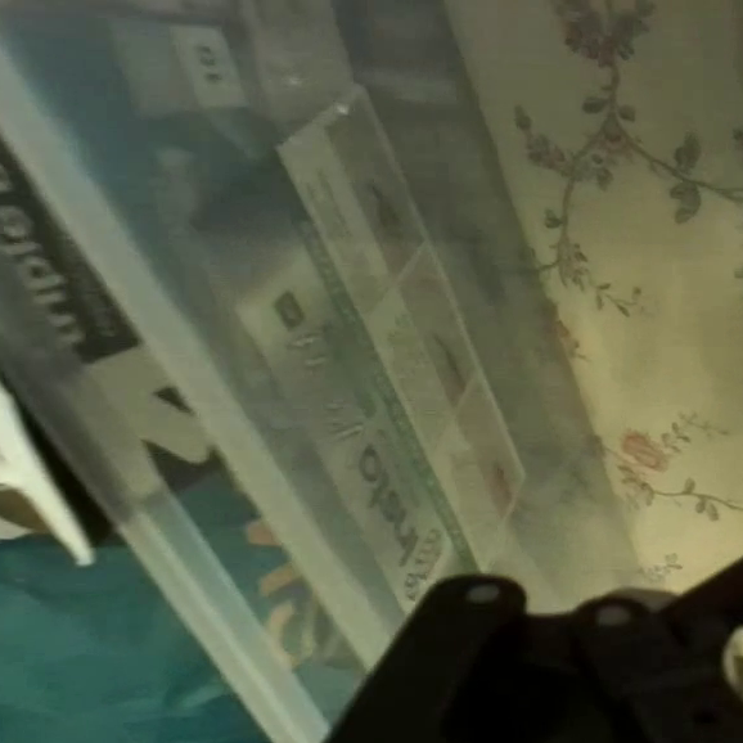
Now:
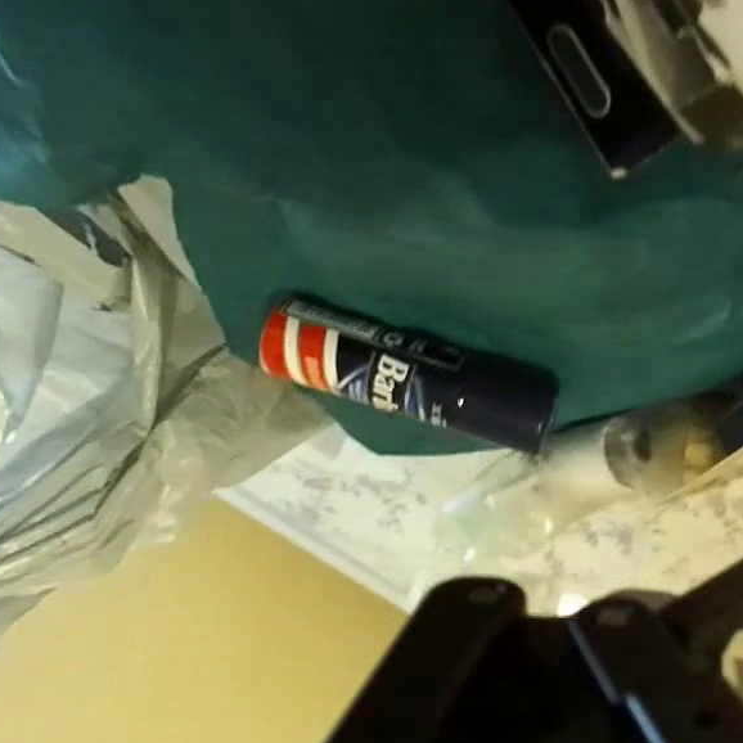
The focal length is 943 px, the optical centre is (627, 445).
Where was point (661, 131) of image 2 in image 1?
hidden
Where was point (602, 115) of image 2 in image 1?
hidden
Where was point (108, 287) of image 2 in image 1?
out of view
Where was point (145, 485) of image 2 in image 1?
out of view
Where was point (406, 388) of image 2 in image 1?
out of view
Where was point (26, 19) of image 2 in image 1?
out of view
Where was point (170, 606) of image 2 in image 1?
out of view
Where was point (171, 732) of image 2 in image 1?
out of view
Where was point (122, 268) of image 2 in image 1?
out of view
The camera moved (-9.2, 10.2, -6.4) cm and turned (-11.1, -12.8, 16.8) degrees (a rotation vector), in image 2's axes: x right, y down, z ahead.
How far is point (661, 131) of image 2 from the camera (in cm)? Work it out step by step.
Same point in image 1: hidden, so can't triangulate
Depth by eye: about 34.2 cm
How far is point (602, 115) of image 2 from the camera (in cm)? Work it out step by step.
Same point in image 1: hidden, so can't triangulate
Depth by eye: about 33.4 cm
